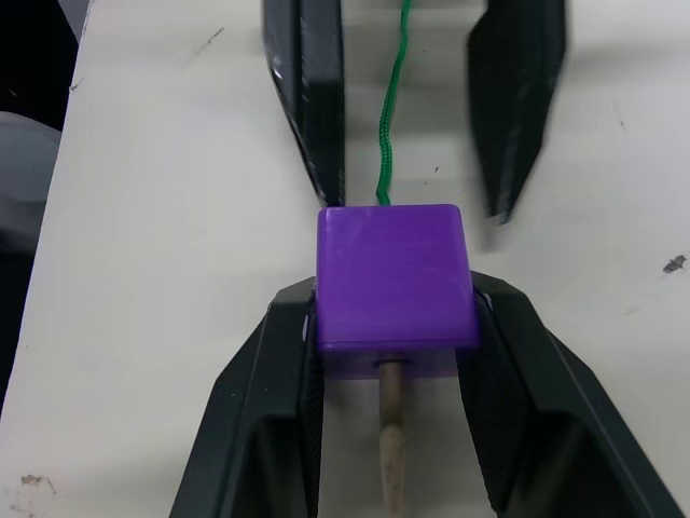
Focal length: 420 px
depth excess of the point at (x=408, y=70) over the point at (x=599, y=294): 2 centimeters
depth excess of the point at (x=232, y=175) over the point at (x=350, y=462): 3 centimeters
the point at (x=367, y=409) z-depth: 8 centimeters
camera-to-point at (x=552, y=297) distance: 10 centimeters
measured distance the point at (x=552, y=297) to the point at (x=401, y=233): 4 centimeters
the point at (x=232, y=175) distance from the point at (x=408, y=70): 6 centimeters
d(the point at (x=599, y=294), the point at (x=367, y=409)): 6 centimeters
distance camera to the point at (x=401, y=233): 8 centimeters
